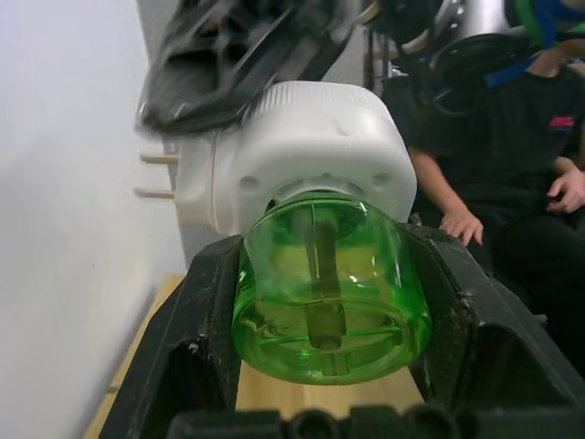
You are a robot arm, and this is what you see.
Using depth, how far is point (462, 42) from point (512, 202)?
About 790 mm
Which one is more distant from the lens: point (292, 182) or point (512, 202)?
Point (512, 202)
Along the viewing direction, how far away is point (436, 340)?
About 74 mm
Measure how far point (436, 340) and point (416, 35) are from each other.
About 257 mm
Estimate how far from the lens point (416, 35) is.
About 265 mm
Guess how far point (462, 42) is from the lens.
About 265 mm
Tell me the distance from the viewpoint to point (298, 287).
About 72 mm
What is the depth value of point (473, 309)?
About 62 mm
